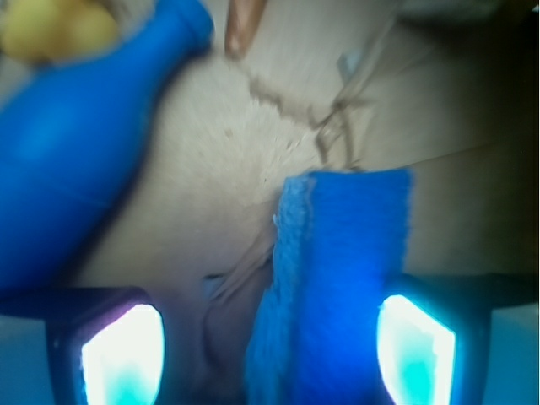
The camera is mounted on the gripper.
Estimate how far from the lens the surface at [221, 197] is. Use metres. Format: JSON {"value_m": 0.083}
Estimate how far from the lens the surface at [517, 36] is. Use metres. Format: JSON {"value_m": 0.079}
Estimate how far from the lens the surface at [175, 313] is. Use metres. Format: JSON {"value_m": 0.082}
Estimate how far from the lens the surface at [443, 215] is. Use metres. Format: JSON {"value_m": 0.083}
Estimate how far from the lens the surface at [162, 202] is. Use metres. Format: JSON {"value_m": 0.083}
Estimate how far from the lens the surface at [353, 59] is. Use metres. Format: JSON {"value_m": 0.084}
